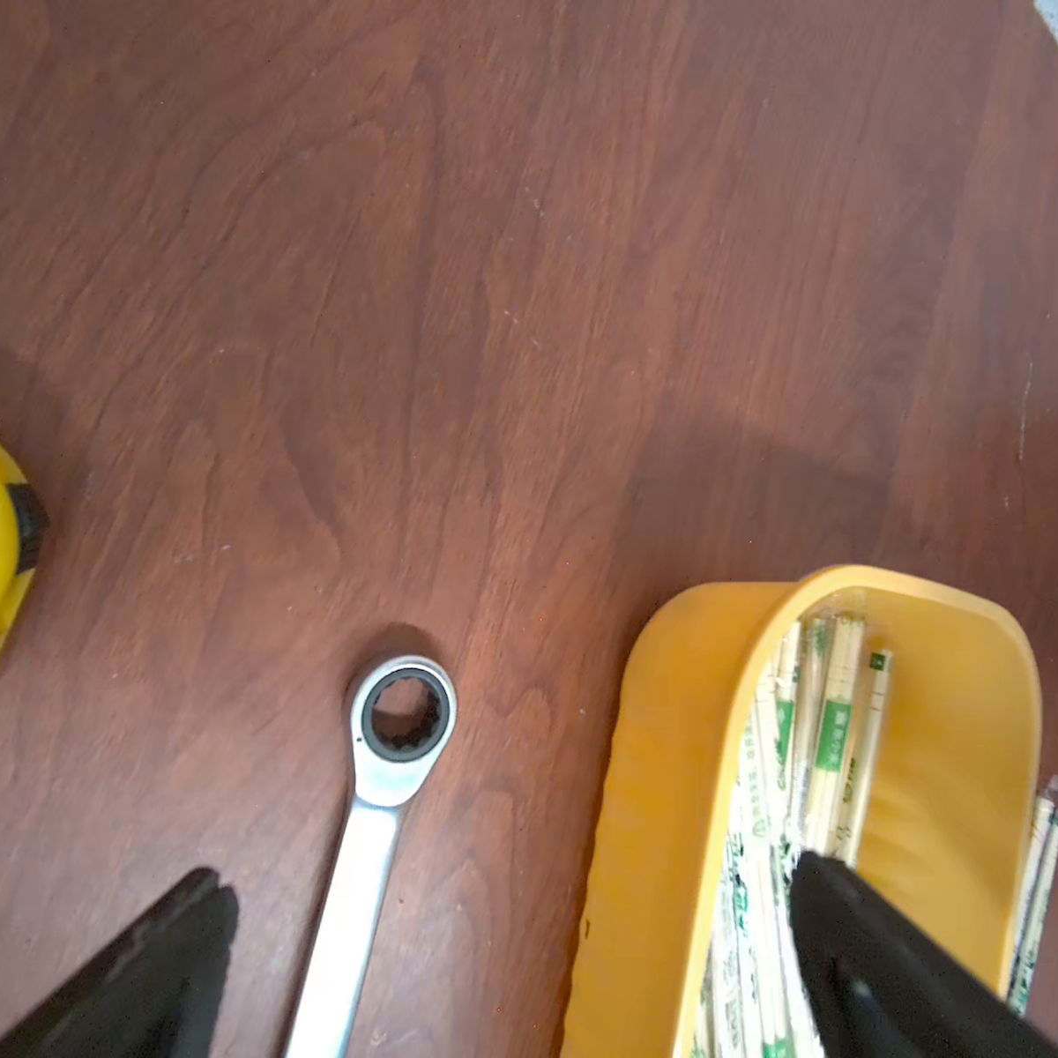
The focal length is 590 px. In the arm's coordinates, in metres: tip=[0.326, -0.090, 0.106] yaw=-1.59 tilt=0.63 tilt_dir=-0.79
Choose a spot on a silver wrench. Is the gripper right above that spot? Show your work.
Silver wrench: pixel (394, 765)
Spot straight below the gripper: (385, 709)
Gap right in the image ≈ -0.001 m
Gap up in the image ≈ -0.013 m
Image right, in the arm's axes = (cos(yaw), sin(yaw)) = (cos(-1.59), sin(-1.59)) = (-0.019, -1.000)
Image up, in the arm's axes = (-sin(yaw), cos(yaw)) = (1.000, -0.019)
Move = gap right × image right + gap up × image up = -0.001 × (-0.019, -1.000) + (-0.013) × (1.000, -0.019) = (-0.013, 0.001) m
Goal = tip + move = (0.326, -0.090) + (-0.013, 0.001) = (0.313, -0.089) m
Distance to move = √((-0.013)² + 0.001²) = 0.013 m
Lined up (within 0.02 m)? 0.013 < 0.02, so yes
